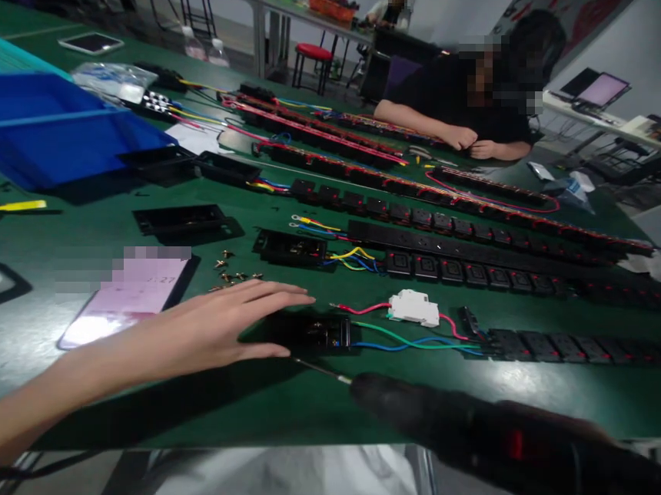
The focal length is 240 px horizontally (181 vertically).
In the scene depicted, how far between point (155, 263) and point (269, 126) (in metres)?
0.562

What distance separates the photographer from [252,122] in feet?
2.217

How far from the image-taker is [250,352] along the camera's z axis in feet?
0.685

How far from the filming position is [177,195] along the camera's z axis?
454mm

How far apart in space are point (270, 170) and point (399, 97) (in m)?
0.901

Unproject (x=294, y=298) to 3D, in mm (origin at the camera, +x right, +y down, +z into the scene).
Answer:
(-34, 66, 227)

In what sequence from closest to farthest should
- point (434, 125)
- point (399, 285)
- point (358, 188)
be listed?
point (399, 285) → point (358, 188) → point (434, 125)

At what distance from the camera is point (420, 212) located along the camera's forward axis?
52.7 centimetres

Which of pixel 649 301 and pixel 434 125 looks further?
pixel 434 125

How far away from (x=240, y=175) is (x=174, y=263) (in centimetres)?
27.0

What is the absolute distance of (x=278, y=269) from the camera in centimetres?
38.5

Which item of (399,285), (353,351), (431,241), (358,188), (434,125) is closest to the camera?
(353,351)

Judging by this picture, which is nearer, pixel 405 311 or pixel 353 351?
pixel 353 351

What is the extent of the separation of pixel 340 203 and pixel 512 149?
0.910m

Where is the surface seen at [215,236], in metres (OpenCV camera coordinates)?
(-0.184, -0.022, 0.407)

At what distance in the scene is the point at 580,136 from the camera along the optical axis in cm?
495.9

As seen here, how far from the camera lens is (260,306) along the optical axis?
0.204 metres

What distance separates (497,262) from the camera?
0.461 metres

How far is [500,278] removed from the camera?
1.419ft

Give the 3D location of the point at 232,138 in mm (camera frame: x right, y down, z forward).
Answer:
(-232, -346, 616)

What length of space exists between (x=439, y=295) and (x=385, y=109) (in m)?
0.874

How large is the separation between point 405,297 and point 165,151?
57.9cm

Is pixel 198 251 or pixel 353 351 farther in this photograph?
pixel 198 251
